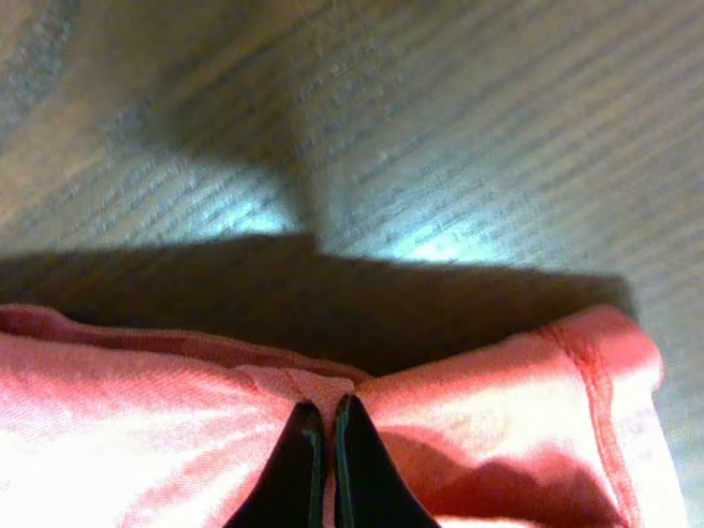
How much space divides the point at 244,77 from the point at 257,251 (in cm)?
3.7

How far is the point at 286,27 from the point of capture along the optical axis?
8.2 centimetres

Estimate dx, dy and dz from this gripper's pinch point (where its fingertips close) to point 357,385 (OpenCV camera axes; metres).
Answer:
(0.007, -0.005, 0.022)

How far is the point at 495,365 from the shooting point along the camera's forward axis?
113 mm

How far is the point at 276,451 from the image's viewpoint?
0.07 m

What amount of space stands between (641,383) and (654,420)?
0.02 meters

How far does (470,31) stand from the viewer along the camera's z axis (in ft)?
0.28

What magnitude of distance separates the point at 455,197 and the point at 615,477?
95 millimetres

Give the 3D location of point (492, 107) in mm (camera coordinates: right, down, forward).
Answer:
(26, -30, 91)

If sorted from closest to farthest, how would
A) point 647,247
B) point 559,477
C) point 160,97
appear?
1. point 160,97
2. point 647,247
3. point 559,477

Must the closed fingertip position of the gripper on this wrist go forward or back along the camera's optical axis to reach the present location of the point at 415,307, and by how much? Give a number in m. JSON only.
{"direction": "forward", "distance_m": 0.019}

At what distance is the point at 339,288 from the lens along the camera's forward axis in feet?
0.36

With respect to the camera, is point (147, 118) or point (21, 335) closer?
point (147, 118)

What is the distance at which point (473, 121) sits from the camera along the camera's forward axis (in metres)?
0.09

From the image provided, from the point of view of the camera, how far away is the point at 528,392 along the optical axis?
0.11 metres

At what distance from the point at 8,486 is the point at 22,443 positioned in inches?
0.86

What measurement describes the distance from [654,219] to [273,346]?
91 mm

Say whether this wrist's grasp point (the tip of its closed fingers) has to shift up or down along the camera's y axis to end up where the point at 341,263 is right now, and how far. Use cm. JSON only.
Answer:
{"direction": "up", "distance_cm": 3.5}

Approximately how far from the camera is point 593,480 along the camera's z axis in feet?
0.44

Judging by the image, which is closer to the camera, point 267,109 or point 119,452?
point 267,109

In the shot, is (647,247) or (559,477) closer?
(647,247)

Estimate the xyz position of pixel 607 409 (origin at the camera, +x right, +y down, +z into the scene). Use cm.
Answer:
(6.3, 3.6, 12.0)

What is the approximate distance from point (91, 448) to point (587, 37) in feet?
0.46

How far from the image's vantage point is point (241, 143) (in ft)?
0.30

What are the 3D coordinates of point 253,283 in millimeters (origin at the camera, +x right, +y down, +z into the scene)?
(-23, 5, 109)

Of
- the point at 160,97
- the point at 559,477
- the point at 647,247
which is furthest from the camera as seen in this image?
the point at 559,477

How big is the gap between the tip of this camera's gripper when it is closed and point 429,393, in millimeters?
29
